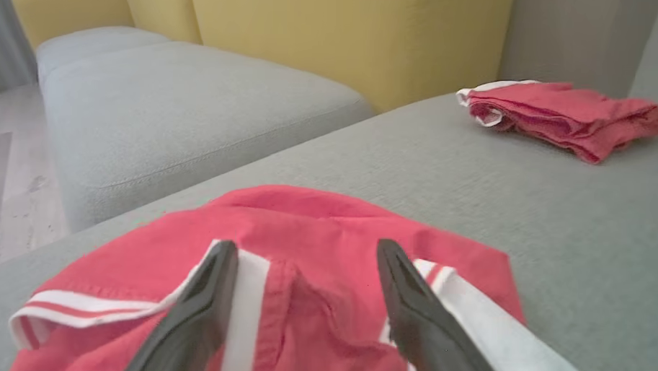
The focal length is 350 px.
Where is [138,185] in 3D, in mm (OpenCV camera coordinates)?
(-260, 0, 463)

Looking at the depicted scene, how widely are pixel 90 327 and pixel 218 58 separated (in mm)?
967

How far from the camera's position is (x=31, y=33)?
79.96 inches

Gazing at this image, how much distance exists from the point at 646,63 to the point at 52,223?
1.48 meters

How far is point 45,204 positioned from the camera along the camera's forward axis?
1.06m

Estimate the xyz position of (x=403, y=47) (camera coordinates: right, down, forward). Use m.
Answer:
(0.135, -0.249, 0.676)

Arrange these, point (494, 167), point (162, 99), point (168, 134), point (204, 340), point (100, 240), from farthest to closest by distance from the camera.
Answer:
point (162, 99)
point (168, 134)
point (494, 167)
point (100, 240)
point (204, 340)

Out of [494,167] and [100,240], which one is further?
[494,167]

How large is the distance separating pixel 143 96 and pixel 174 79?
0.401 ft

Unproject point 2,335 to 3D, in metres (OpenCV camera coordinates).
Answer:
(-0.201, 0.091, 0.188)

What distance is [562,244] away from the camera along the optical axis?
0.24 meters

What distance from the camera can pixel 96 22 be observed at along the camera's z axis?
2.16 m

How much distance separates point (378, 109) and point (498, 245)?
0.55 meters

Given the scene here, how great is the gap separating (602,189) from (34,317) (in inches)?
15.16

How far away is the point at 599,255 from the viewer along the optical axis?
0.23 metres

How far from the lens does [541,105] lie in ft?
1.17

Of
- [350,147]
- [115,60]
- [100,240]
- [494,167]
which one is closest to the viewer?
[100,240]

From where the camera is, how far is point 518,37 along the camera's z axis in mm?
801

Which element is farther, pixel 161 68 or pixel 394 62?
pixel 161 68

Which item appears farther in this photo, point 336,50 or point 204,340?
point 336,50

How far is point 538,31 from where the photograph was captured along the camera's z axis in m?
0.77

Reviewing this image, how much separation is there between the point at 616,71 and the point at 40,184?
1.66m

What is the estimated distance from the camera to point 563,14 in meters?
0.72
